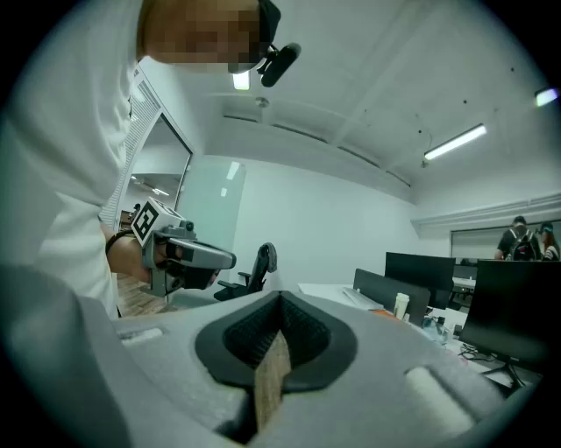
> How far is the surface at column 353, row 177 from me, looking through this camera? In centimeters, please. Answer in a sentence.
The distance between the lens and the surface at column 353, row 177 is 259.5 centimeters.
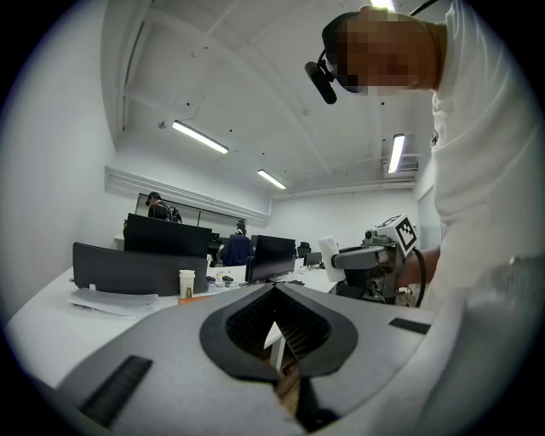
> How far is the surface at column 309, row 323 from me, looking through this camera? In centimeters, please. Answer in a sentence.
The distance between the lens and the surface at column 309, row 323 is 6.0 centimeters.
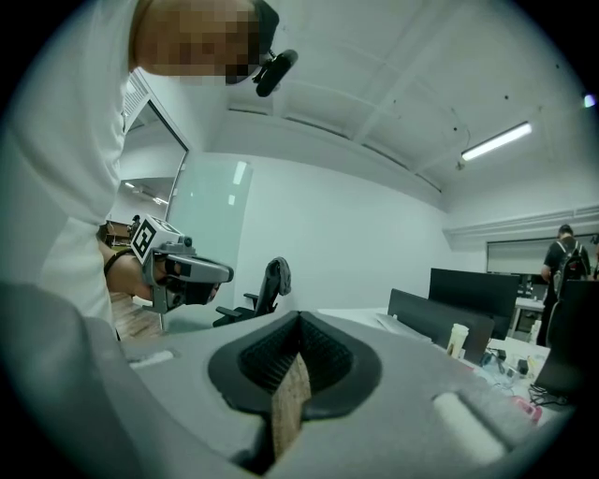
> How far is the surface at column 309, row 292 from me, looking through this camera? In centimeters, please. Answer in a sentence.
The distance between the lens and the surface at column 309, row 292 is 182.3 centimeters.
